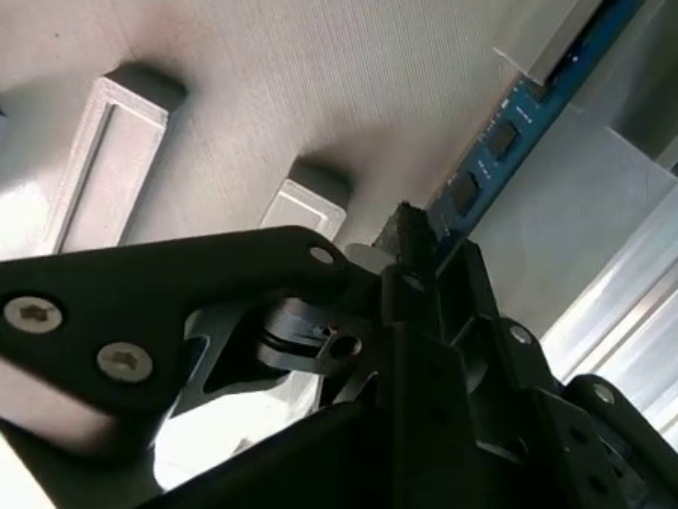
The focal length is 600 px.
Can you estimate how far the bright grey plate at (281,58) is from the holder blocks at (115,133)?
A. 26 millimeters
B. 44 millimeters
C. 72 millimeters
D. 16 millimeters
B
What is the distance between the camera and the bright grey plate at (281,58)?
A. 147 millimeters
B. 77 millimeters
A
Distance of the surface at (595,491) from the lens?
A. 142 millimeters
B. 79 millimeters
B
